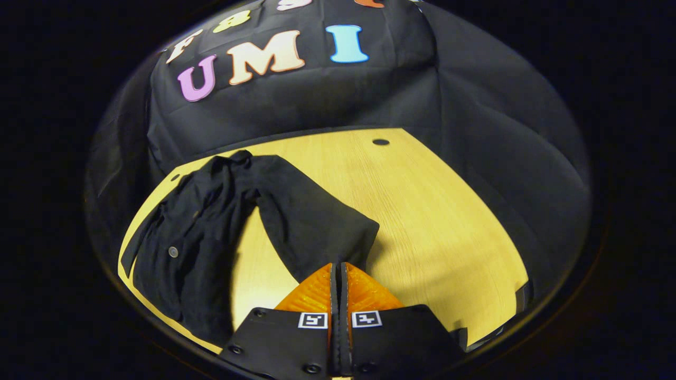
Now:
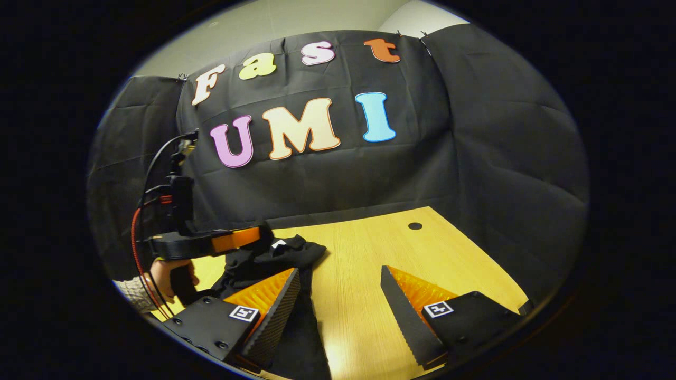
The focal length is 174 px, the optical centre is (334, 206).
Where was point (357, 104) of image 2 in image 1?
[327, 33]
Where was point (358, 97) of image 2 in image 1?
[329, 28]
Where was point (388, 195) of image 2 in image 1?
[357, 116]
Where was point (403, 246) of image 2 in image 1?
[357, 157]
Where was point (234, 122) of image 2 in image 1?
[200, 63]
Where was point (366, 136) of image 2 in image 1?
[334, 58]
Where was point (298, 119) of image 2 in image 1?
[261, 48]
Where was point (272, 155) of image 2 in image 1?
[232, 81]
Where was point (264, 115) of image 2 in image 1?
[228, 51]
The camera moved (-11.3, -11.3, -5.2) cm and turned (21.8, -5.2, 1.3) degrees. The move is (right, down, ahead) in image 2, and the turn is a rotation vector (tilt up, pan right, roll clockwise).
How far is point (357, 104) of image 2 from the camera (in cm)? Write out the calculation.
Match in image 1: (327, 33)
Lens distortion: too large to triangulate
Estimated depth ≈ 70.8 cm
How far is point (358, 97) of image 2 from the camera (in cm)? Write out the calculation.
Match in image 1: (329, 28)
Lens distortion: too large to triangulate
Estimated depth ≈ 69.2 cm
